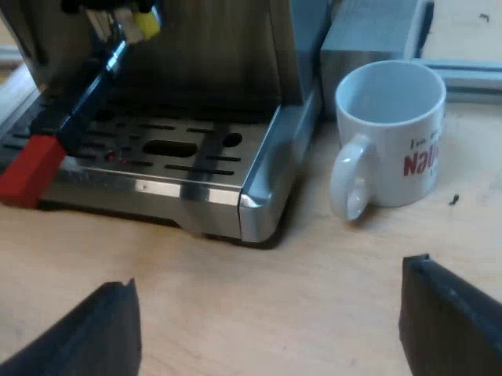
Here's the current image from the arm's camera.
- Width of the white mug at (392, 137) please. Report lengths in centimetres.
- ~7.6 cm
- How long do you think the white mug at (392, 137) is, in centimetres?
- ~12.0 cm
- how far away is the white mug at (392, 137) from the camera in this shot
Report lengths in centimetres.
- ~35.1 cm
